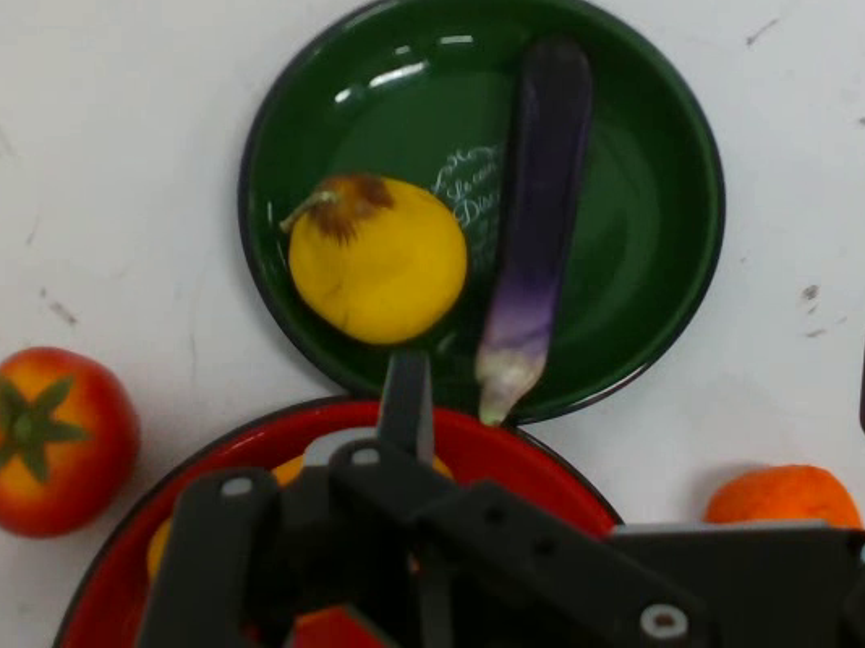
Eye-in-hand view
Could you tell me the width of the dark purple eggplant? 3.2 centimetres
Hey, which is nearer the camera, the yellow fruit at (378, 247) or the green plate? the yellow fruit
